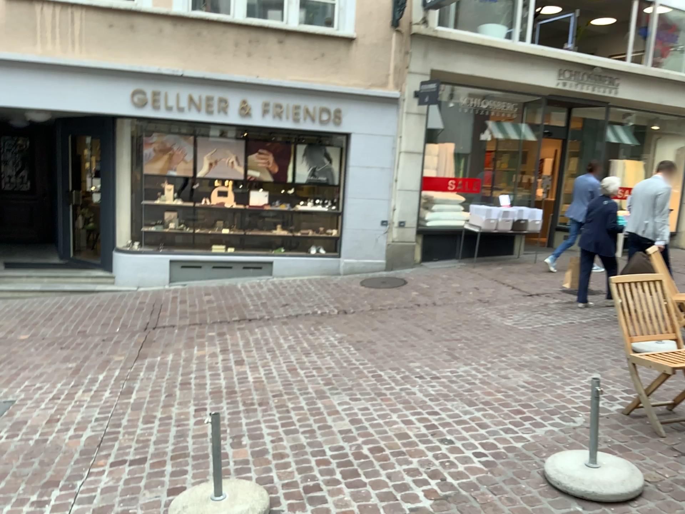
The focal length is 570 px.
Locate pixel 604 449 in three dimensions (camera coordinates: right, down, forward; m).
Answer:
(1.48, 1.06, 3.16)

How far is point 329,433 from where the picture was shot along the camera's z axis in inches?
139

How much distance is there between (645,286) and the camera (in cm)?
387

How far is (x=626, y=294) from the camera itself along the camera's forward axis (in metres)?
3.89

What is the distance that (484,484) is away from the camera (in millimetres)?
2861

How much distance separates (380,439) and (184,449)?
116 cm

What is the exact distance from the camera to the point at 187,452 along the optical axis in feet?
11.0

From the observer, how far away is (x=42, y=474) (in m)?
3.19

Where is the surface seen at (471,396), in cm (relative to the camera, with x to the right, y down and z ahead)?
(96, 99, 409)

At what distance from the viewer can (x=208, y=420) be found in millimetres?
3826

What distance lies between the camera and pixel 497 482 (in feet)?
9.46

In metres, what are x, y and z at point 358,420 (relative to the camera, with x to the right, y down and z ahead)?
(0.14, 1.06, 3.72)

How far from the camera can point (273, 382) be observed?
14.9ft

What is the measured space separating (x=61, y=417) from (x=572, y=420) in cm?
346
